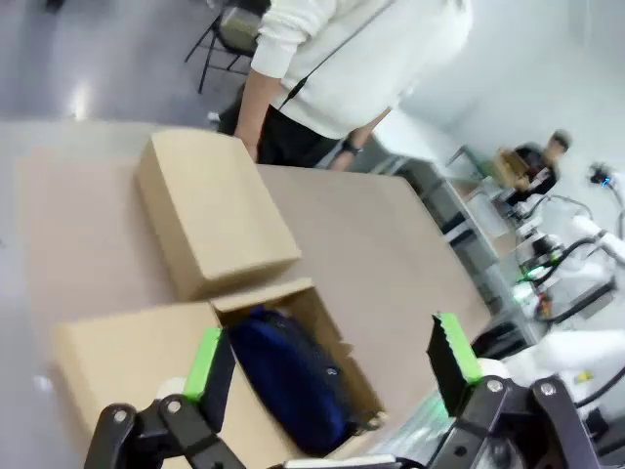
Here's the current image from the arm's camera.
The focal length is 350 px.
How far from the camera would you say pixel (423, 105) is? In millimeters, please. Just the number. 2752
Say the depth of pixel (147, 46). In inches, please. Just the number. 75.6
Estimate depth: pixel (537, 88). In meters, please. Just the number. 2.585
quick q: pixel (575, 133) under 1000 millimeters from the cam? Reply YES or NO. NO
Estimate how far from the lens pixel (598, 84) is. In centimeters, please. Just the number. 217.5
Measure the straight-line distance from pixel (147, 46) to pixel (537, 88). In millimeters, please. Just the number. 3228
